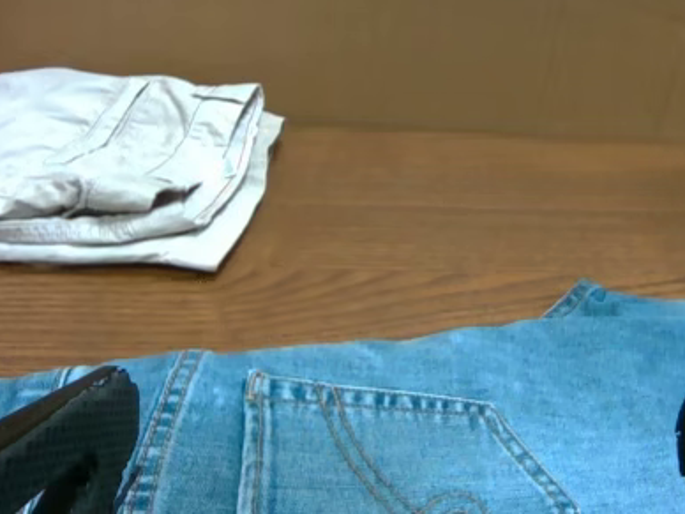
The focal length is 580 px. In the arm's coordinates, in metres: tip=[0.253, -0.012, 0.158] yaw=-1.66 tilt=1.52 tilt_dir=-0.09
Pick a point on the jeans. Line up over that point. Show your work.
Jeans: pixel (504, 417)
Spot straight below the gripper: below the picture
Gap right in the picture ≈ 0.066 m
Gap up in the picture ≈ 0.139 m
Picture right, in the arm's axes = (cos(yaw), sin(yaw)) = (cos(-1.66), sin(-1.66)) = (-0.089, -0.996)
Picture up, in the arm's axes = (-sin(yaw), cos(yaw)) = (0.996, -0.089)
Move = gap right × picture right + gap up × picture up = 0.066 × (-0.089, -0.996) + 0.139 × (0.996, -0.089) = (0.133, -0.078) m
New position = tip + move = (0.253, -0.012) + (0.133, -0.078) = (0.386, -0.090) m
Distance to move = √(0.133² + (-0.078)²) = 0.154 m
Lined up before the move (within 0.02 m)? 0.154 ≥ 0.02, so no
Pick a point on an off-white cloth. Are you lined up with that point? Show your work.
Off-white cloth: pixel (80, 168)
Spot straight below the gripper: below the picture
Gap right in the picture ≈ -0.228 m
Gap up in the picture ≈ 0.303 m
Picture right, in the arm's axes = (cos(yaw), sin(yaw)) = (cos(-1.66), sin(-1.66)) = (-0.089, -0.996)
Picture up, in the arm's axes = (-sin(yaw), cos(yaw)) = (0.996, -0.089)
Move = gap right × picture right + gap up × picture up = -0.228 × (-0.089, -0.996) + 0.303 × (0.996, -0.089) = (0.322, 0.200) m
New position = tip + move = (0.253, -0.012) + (0.322, 0.200) = (0.575, 0.188) m
Distance to move = √(0.322² + 0.200²) = 0.379 m
Lined up (within 0.02 m)? 0.379 ≥ 0.02, so no
